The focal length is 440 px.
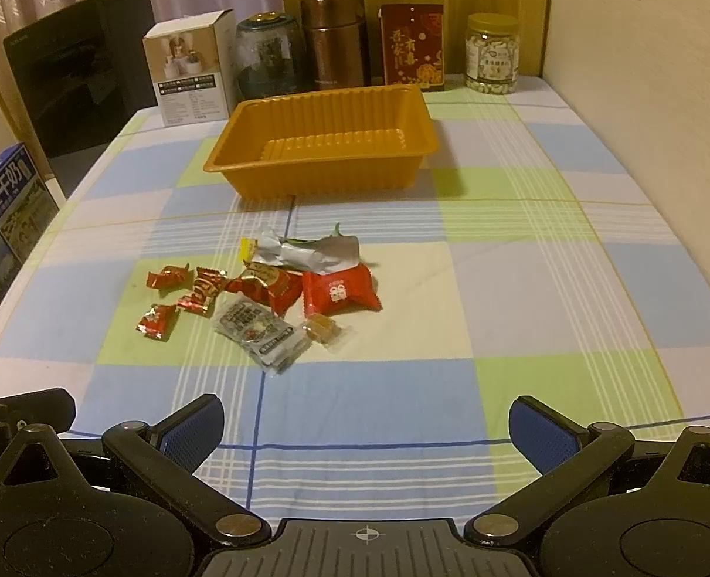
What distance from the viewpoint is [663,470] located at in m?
0.060

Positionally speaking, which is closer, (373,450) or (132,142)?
(373,450)

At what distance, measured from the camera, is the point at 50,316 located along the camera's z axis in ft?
1.351

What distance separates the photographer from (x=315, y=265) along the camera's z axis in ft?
1.367

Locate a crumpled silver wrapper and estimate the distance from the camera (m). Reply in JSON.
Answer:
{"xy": [309, 253], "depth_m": 0.414}

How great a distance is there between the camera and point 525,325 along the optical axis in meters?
0.359

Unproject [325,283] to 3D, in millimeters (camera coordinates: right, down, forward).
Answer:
(-26, -4, 383)

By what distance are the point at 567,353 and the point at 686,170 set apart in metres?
0.288

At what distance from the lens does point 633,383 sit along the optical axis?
304 millimetres

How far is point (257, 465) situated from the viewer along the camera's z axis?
294mm

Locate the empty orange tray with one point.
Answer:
[324,146]

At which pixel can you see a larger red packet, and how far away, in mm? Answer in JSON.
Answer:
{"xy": [340, 290], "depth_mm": 376}

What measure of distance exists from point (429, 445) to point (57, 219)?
0.607 m

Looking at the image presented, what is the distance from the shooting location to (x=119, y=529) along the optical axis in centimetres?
5.0

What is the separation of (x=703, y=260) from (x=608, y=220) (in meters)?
0.127

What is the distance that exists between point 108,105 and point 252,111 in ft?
1.721

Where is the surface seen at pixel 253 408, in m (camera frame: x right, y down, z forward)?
(-0.080, 0.094, 0.329)

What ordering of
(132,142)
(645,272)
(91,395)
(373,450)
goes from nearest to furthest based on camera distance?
1. (373,450)
2. (91,395)
3. (645,272)
4. (132,142)

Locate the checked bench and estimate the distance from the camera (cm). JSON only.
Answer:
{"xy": [573, 299], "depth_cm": 37.4}

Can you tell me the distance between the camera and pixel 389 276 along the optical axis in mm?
414

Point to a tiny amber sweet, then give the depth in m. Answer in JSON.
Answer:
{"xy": [324, 329], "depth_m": 0.364}

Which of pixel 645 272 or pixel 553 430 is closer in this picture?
pixel 553 430
